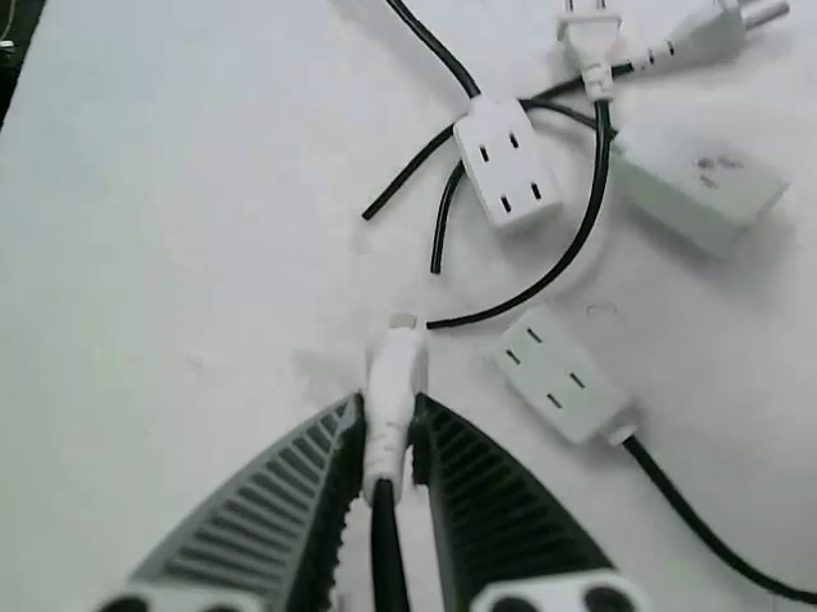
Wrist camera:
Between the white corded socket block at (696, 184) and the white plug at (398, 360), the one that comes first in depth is the white plug.
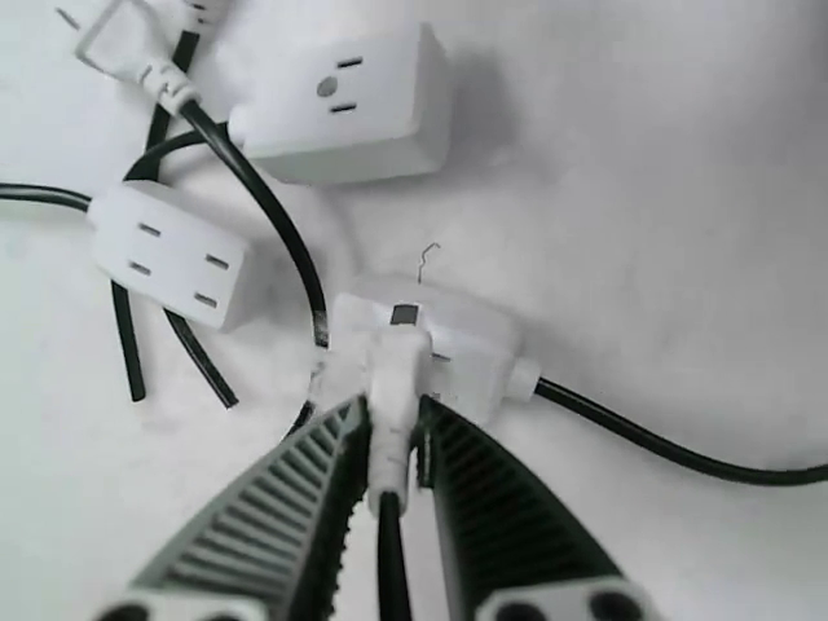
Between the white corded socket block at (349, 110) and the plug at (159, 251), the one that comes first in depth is the white corded socket block.
